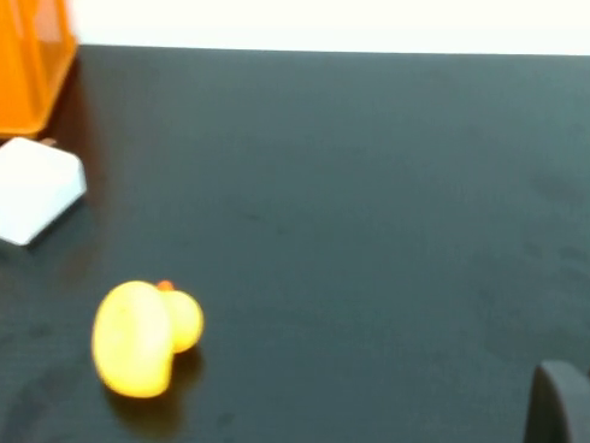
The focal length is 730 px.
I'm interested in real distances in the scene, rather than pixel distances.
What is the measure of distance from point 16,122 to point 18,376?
0.197 m

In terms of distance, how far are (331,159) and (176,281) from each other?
15.1 cm

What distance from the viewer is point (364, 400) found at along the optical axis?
34.8 centimetres

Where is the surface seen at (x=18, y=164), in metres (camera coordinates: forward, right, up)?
(0.421, -0.159, 0.033)

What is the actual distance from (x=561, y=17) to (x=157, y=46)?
0.333m

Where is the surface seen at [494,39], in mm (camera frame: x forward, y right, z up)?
(614, 166, 153)

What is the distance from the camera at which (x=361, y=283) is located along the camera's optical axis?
0.407 metres

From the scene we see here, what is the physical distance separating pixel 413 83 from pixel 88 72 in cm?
25.2

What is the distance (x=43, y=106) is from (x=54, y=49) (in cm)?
5.4

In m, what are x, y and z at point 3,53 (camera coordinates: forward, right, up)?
(0.444, -0.176, 0.102)

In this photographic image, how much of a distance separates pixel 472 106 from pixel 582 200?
4.77 inches

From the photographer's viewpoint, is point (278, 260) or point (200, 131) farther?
point (200, 131)

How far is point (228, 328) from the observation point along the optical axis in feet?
1.233

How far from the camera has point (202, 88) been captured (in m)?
0.552

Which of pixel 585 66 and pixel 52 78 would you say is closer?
pixel 52 78

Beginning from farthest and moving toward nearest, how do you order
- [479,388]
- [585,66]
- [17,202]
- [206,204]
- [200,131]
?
1. [585,66]
2. [200,131]
3. [206,204]
4. [17,202]
5. [479,388]

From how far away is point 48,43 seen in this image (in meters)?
0.508

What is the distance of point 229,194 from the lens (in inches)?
18.06

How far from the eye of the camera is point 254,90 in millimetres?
556

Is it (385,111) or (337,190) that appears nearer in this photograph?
(337,190)

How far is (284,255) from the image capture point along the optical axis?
41.9 centimetres

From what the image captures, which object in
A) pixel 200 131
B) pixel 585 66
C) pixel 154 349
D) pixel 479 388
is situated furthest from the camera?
pixel 585 66

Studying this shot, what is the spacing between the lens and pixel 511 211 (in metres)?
0.464
